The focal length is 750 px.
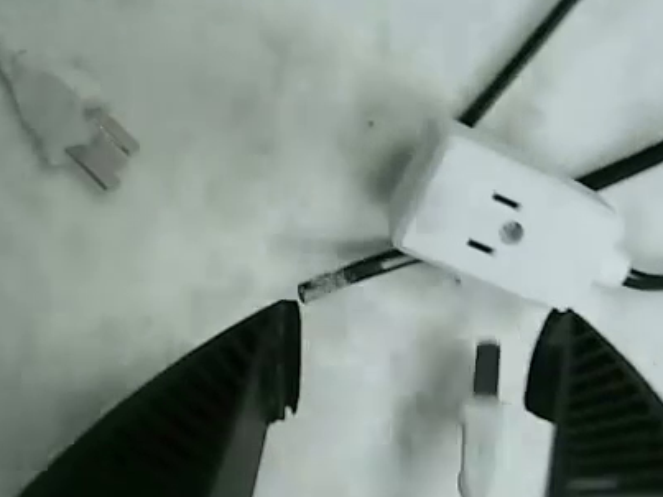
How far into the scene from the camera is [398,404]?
8.10 inches

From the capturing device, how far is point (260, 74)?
192 millimetres

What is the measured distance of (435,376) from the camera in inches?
7.99

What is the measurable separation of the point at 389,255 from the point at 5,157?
109 mm

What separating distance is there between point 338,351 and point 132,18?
4.08 inches

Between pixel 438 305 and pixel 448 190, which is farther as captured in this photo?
pixel 438 305

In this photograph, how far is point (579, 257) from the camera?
6.80 inches

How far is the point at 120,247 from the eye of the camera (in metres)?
0.206

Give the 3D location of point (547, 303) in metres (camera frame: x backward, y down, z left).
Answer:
(-0.175, 0.013, -0.050)

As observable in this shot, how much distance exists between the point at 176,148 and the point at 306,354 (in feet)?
0.217

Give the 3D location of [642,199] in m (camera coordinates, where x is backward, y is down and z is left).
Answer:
(-0.187, -0.012, -0.078)

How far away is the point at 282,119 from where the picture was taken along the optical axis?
7.62 inches

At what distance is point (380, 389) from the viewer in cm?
20.5

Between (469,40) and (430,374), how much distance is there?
0.289ft

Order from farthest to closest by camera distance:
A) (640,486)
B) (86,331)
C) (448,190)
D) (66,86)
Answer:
(86,331)
(66,86)
(448,190)
(640,486)

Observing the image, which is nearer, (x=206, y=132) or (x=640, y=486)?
(x=640, y=486)

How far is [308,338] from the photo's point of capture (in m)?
0.205

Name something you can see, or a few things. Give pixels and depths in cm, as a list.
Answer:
- white outlet socket (512, 219): 16.9 cm
- two-prong plug (73, 127): 19.6 cm
- thin white plug (476, 484): 19.0 cm
